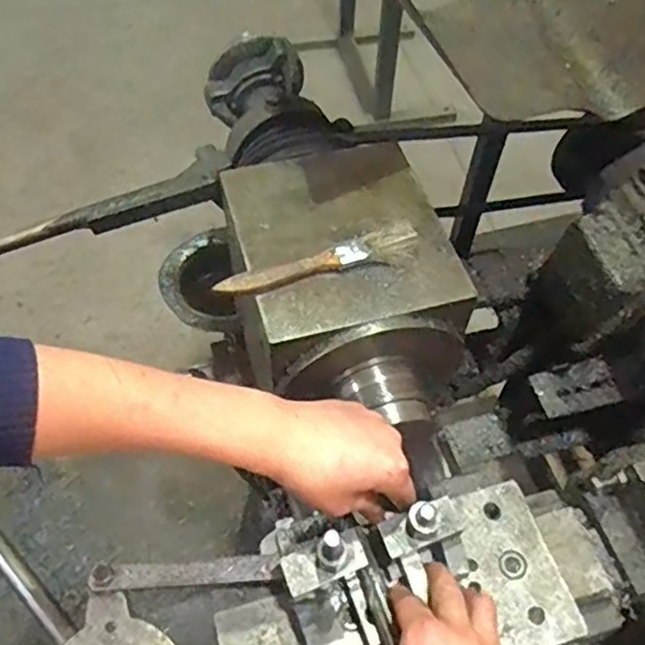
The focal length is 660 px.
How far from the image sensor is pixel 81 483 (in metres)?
1.442

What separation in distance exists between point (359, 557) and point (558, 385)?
0.350 metres

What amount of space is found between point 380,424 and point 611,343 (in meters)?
0.385

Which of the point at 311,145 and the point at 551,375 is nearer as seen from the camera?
the point at 311,145

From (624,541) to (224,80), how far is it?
1.884ft

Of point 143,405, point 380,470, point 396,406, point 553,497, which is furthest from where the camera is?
point 553,497

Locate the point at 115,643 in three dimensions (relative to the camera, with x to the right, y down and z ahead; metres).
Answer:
(-0.144, 0.224, 0.459)

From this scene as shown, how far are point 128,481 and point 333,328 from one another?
44.70 inches

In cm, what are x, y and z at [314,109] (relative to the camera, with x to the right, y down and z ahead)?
(-0.8, -20.9, 64.4)

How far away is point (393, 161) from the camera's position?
0.559 meters

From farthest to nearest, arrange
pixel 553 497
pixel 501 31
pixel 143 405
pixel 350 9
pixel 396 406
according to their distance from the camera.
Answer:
pixel 350 9 → pixel 501 31 → pixel 553 497 → pixel 396 406 → pixel 143 405

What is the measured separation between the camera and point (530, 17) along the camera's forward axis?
2.204 feet

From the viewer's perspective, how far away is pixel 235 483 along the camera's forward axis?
1432mm

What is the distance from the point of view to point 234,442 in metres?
0.376

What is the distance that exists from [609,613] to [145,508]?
3.704 feet

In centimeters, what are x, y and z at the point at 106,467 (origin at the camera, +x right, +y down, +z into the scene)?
(-47.5, 31.8, 144.7)

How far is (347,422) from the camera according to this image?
41.9cm

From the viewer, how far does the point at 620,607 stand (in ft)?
1.627

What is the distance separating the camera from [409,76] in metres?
2.097

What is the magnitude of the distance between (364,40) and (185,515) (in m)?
1.773

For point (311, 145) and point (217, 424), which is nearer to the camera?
point (217, 424)

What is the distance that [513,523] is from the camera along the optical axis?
480mm

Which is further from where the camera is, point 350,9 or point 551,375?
point 350,9
